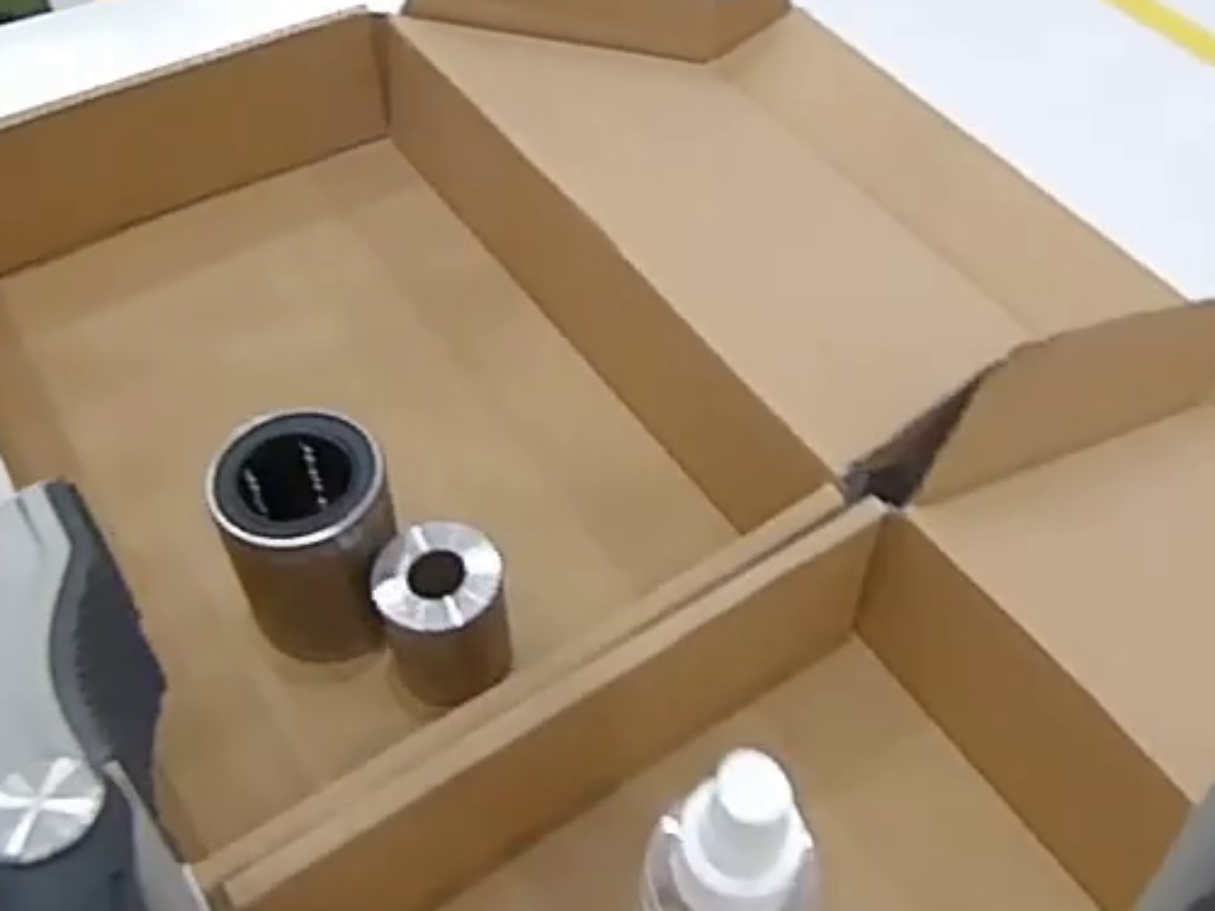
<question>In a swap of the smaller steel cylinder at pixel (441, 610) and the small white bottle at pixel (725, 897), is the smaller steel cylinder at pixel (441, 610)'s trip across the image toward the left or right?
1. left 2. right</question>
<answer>2</answer>
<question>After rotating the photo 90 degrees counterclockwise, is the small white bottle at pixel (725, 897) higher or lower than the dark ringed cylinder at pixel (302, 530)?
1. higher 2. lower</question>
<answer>1</answer>
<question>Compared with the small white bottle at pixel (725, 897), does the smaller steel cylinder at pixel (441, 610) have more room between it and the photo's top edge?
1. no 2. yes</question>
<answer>1</answer>
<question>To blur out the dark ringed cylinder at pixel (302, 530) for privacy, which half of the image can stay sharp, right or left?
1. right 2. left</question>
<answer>1</answer>
